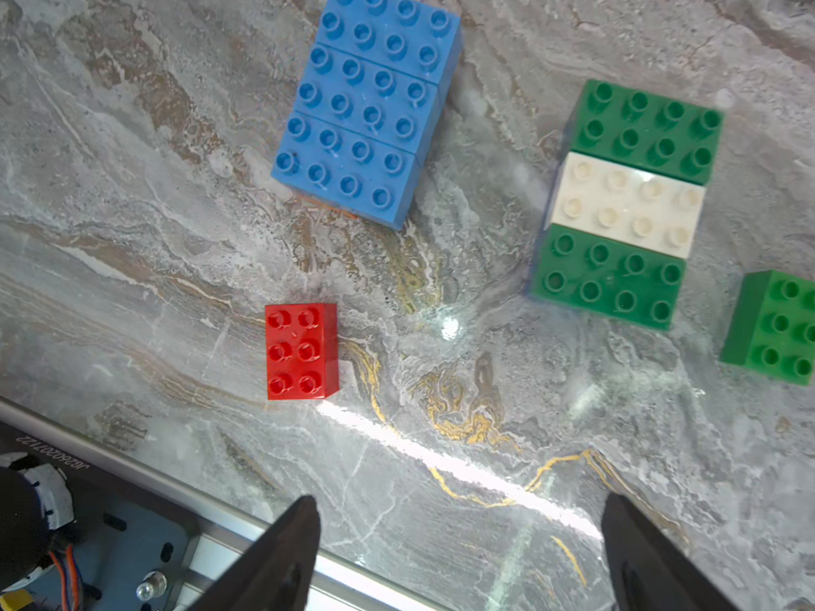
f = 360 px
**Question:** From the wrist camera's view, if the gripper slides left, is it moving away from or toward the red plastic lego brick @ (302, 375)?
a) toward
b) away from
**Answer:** a

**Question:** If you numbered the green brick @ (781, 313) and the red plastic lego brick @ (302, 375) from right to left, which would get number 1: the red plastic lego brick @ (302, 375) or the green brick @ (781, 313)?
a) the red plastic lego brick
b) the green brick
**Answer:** b

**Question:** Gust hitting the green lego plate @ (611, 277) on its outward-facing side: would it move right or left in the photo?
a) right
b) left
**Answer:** b

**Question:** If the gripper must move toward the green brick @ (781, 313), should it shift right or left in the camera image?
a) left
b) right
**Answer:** b

